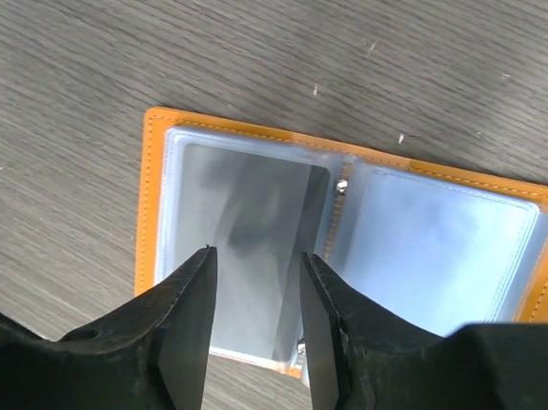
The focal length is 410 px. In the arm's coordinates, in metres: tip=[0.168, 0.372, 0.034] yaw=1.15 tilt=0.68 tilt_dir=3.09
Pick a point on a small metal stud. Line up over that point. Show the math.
Small metal stud: pixel (342, 185)
Where the gripper would land: (263, 251)
Offset right in the picture ~ 0.028 m
Offset up in the picture ~ 0.027 m
Picture right, in the arm's axes = (cos(yaw), sin(yaw)) = (cos(1.15), sin(1.15)) = (0.408, 0.913)
Picture up, in the arm's axes = (-sin(yaw), cos(yaw)) = (-0.913, 0.408)
Move = offset right * picture right + offset up * picture up = 0.028 * (0.408, 0.913) + 0.027 * (-0.913, 0.408) = (-0.013, 0.037) m
Target = tip + move = (0.168, 0.372) + (-0.013, 0.037) = (0.155, 0.409) m
Distance to move = sqrt((-0.013)**2 + 0.037**2) = 0.039 m
Already lined up (within 0.02 m)? 0.039 >= 0.02, so no
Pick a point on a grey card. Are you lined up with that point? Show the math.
Grey card: pixel (255, 201)
Where the gripper would land: (263, 251)
Offset right in the picture ~ -0.002 m
Offset up in the picture ~ 0.020 m
Picture right, in the arm's axes = (cos(yaw), sin(yaw)) = (cos(1.15), sin(1.15)) = (0.408, 0.913)
Picture up, in the arm's axes = (-sin(yaw), cos(yaw)) = (-0.913, 0.408)
Move = offset right * picture right + offset up * picture up = -0.002 * (0.408, 0.913) + 0.020 * (-0.913, 0.408) = (-0.019, 0.006) m
Target = tip + move = (0.168, 0.372) + (-0.019, 0.006) = (0.149, 0.378) m
Distance to move = sqrt((-0.019)**2 + 0.006**2) = 0.01992 m
Lined up (within 0.02 m)? 0.01992 < 0.02, so yes
